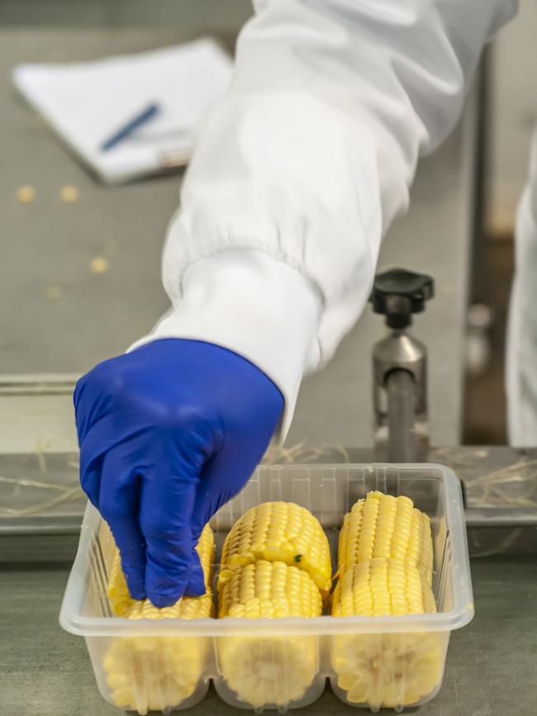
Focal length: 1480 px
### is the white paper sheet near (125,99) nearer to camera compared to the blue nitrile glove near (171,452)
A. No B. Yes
A. No

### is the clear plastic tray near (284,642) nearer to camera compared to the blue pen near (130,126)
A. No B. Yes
B. Yes

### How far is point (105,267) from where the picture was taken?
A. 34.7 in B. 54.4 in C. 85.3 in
B. 54.4 in

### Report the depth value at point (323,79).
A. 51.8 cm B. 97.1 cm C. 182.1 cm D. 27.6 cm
B. 97.1 cm

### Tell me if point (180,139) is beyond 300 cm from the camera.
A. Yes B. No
B. No

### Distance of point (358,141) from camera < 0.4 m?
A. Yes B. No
B. No

